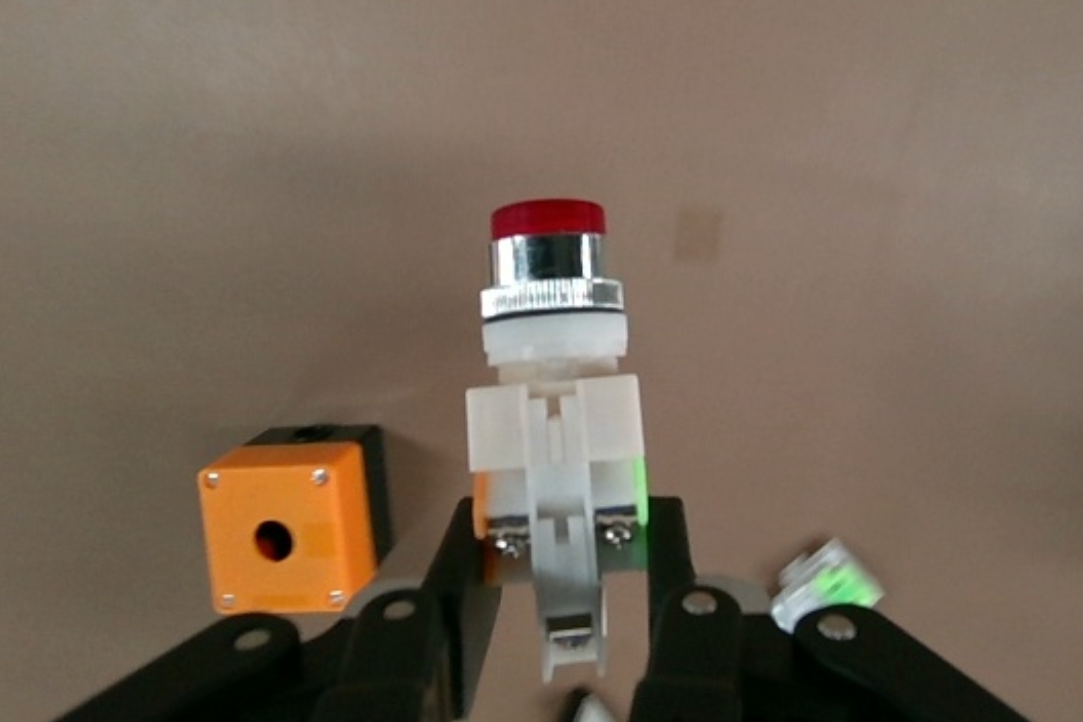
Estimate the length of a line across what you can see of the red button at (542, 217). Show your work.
Actual size ≈ 2.2 cm
Edges: (490, 221), (603, 214)
Size in pixels = √((603 - 490)² + (221 - 214)²) = 113 px
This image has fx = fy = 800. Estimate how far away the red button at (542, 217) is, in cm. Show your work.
Distance = focal length × actual size / size in pixels = 800 × 2.2 / 113 = 15.6 cm
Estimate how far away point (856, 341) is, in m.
0.425
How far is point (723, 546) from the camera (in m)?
0.443
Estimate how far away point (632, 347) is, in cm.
43.5
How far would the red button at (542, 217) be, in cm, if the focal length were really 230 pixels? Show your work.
Distance = focal length × actual size / size in pixels = 230 × 2.2 / 113 = 4.5 cm
